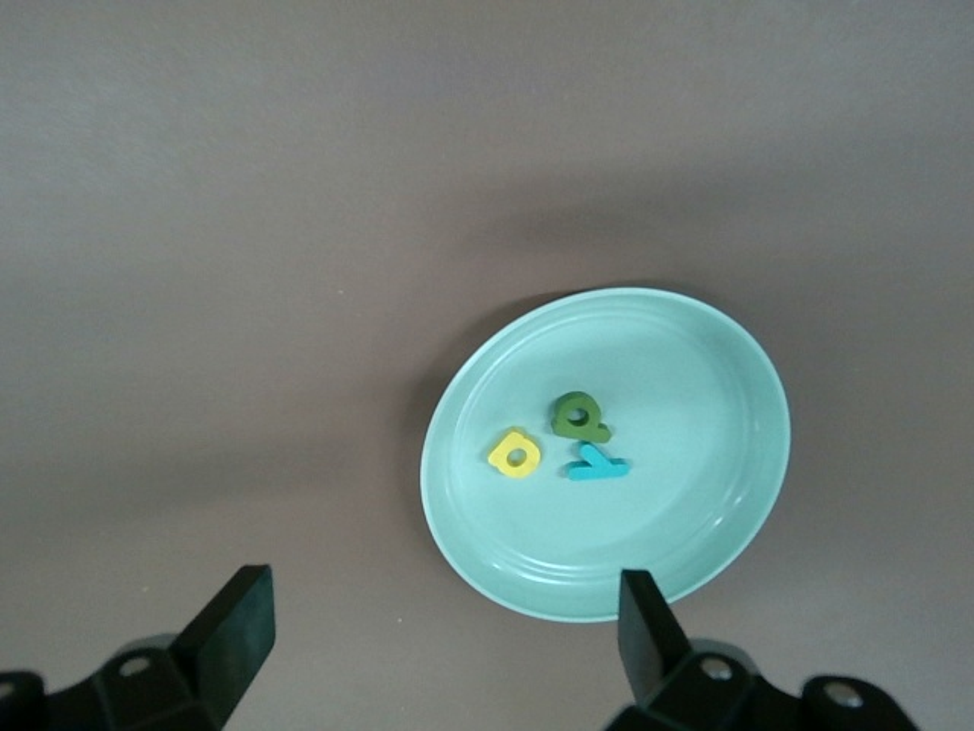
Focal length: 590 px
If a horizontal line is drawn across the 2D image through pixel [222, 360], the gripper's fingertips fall below it.
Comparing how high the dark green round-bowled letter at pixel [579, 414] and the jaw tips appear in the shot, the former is higher.
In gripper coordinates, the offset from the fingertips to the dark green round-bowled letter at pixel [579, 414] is 6.0 centimeters to the right, 1.6 centimeters up and 15.8 centimeters forward.
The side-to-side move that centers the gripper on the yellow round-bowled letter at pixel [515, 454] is 2.6 centimeters to the right.
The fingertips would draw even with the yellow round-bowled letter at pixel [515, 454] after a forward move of 15.8 centimeters.
